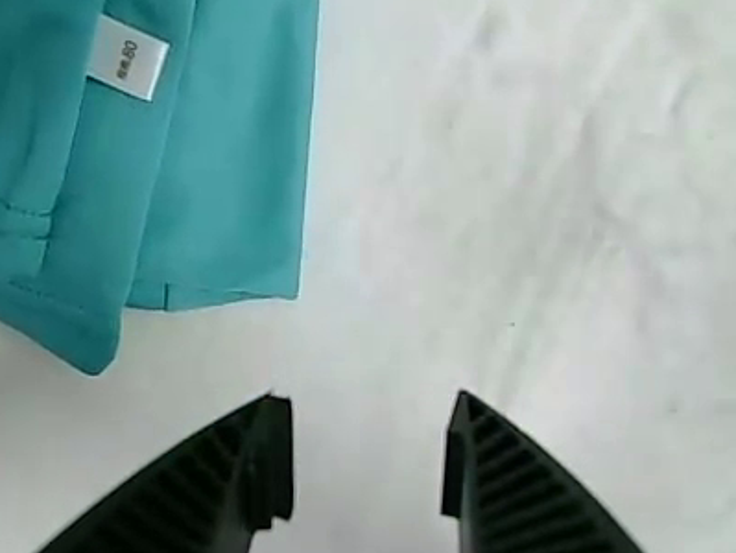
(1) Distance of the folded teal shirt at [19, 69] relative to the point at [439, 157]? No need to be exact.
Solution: 4 inches
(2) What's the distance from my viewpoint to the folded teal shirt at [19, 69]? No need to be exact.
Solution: 7 inches
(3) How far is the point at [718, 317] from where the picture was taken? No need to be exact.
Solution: 9 inches
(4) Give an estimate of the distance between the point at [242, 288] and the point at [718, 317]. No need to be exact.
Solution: 5 inches
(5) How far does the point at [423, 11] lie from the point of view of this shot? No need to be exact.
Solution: 8 inches
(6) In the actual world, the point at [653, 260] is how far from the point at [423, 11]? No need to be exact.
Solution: 3 inches
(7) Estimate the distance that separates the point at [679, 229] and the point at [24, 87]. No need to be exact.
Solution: 6 inches
